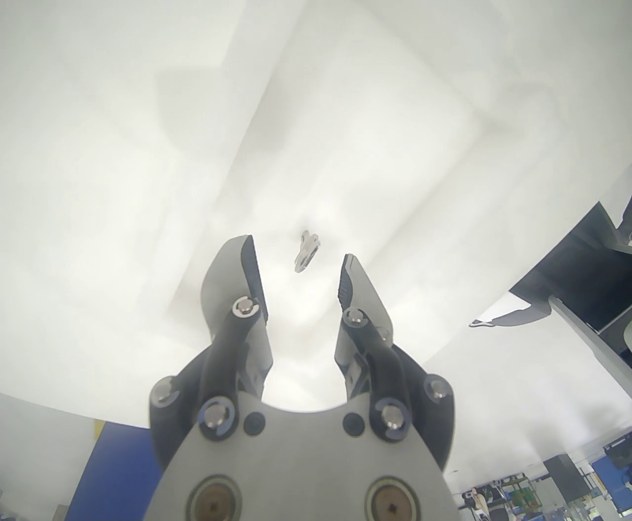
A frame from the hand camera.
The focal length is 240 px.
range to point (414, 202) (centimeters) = 18.1
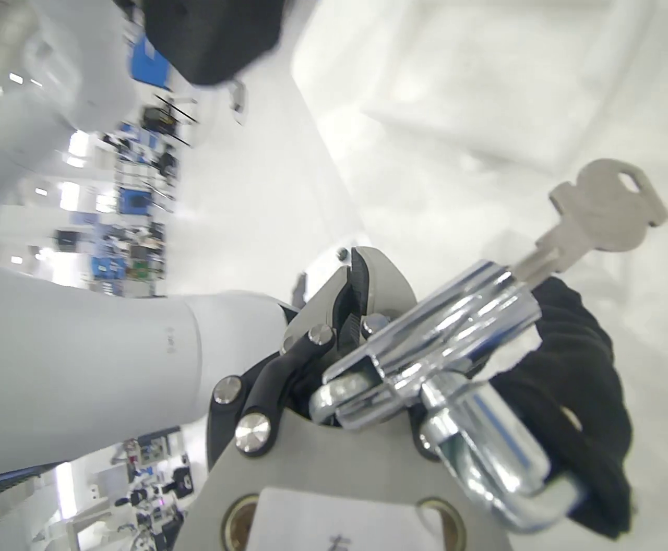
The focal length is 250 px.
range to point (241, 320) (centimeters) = 46.2
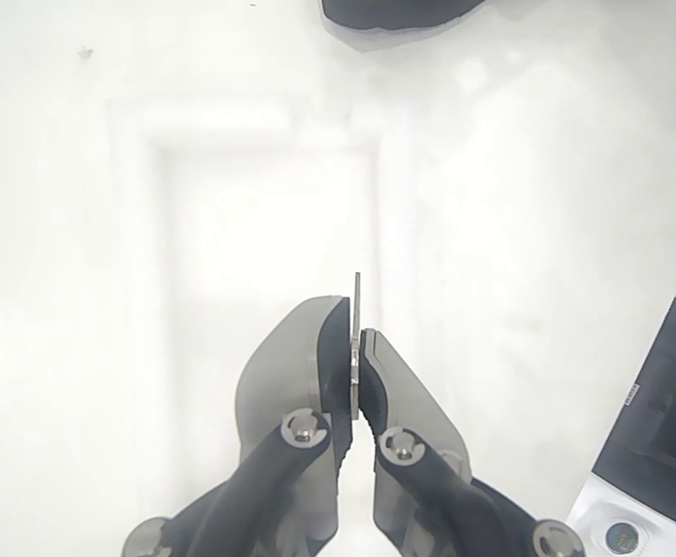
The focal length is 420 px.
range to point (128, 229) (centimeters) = 26.9
